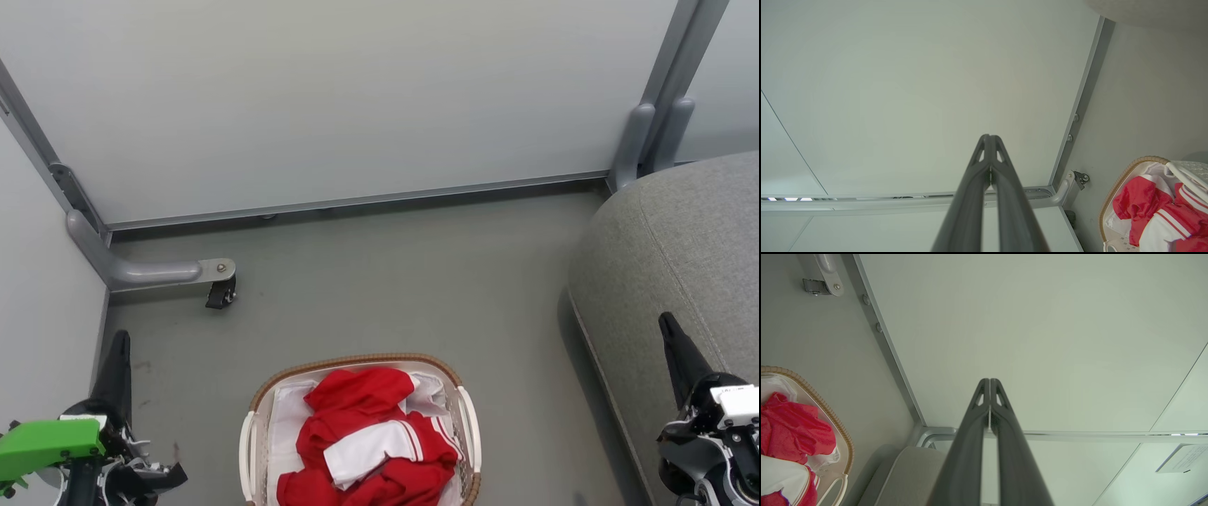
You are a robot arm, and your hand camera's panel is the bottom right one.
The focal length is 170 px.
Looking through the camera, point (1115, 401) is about 68 centimetres away.
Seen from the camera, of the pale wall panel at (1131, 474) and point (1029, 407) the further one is the pale wall panel at (1131, 474).
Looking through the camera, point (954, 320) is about 58 centimetres away.
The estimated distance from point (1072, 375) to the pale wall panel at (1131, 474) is 85 centimetres.
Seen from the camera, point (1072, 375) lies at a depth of 64 centimetres.
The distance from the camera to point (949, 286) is 52 centimetres.
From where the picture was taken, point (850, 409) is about 55 centimetres away.
